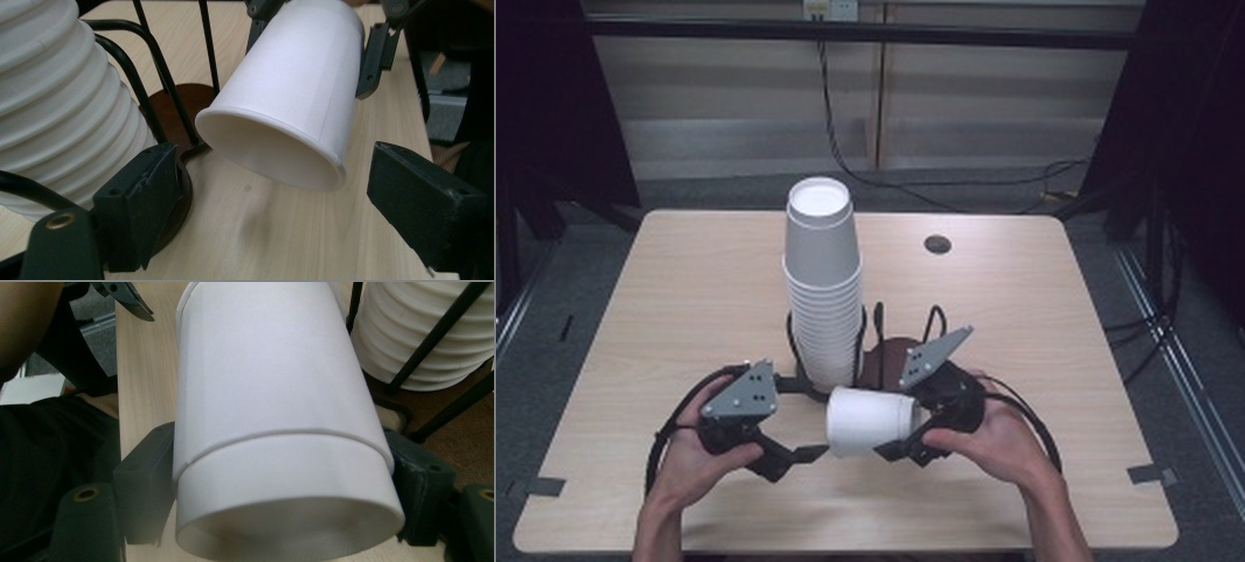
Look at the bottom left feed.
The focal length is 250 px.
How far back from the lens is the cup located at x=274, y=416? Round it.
0.05 meters
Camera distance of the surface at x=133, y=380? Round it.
0.23 meters
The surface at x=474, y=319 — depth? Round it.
0.12 meters
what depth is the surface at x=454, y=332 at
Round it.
0.13 meters
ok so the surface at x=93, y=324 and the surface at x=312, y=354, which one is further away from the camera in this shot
the surface at x=93, y=324
